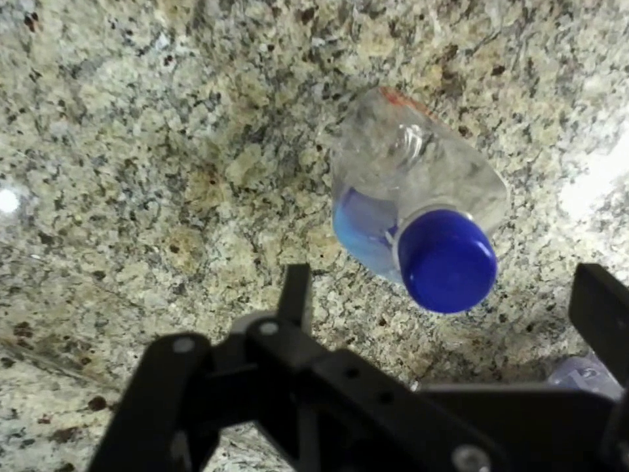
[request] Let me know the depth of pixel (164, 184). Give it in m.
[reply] 0.325 m
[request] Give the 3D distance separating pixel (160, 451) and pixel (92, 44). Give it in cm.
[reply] 27.6 cm
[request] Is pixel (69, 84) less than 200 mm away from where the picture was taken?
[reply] Nope
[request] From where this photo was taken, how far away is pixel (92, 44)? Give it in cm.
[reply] 29.1 cm
